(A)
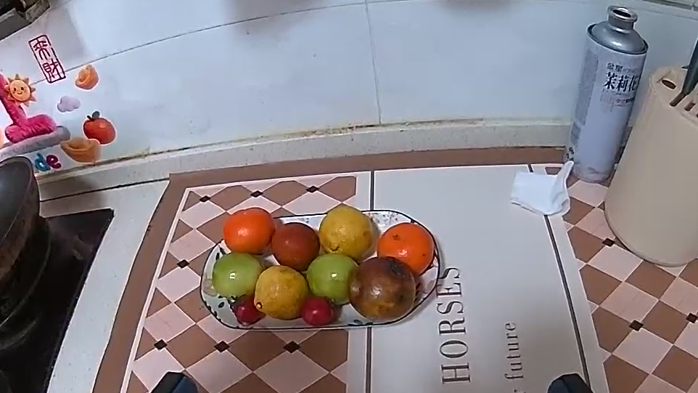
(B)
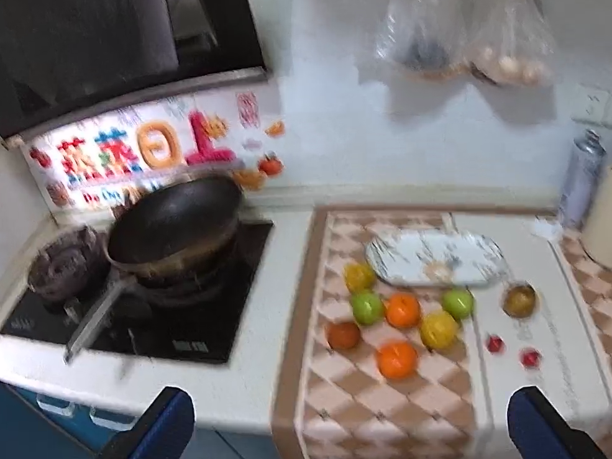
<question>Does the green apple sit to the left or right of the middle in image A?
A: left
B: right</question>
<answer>A: left</answer>
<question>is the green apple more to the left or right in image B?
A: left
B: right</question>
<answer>B: right</answer>
